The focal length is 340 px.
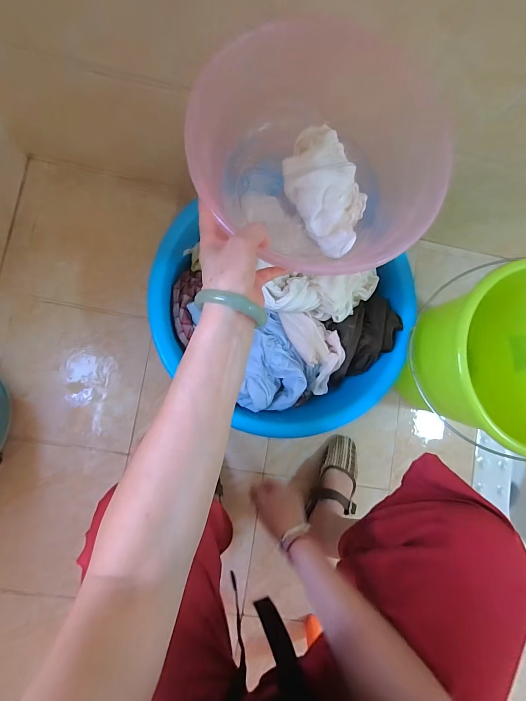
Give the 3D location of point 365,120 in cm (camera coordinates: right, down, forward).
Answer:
(13.6, -30.4, 43.6)

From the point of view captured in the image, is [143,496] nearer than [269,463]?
Yes

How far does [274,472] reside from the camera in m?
0.759

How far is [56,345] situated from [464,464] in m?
0.988

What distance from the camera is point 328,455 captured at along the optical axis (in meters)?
0.753

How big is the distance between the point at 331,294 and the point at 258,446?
15.15 inches

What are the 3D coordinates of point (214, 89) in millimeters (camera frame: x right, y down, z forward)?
(-52, -278, 351)

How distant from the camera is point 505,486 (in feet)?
2.711

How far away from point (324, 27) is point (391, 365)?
505 mm

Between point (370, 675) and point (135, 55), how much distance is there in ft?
2.637

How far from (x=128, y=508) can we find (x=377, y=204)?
1.523 feet

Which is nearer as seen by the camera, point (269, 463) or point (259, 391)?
point (259, 391)

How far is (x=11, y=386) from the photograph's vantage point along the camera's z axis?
0.696m

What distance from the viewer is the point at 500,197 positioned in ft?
2.099

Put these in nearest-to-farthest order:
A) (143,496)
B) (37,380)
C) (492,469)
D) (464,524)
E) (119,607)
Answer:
(119,607)
(143,496)
(464,524)
(37,380)
(492,469)

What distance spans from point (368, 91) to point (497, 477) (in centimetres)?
87.6

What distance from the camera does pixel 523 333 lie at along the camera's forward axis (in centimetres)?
70.9

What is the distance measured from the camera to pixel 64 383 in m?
0.719

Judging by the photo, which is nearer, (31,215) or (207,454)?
(207,454)

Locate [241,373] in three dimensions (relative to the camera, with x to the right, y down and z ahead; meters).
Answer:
(-0.020, 0.020, 0.301)

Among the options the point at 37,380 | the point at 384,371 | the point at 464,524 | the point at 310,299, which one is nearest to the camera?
the point at 464,524

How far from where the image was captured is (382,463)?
2.587 ft

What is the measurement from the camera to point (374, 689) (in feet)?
1.021
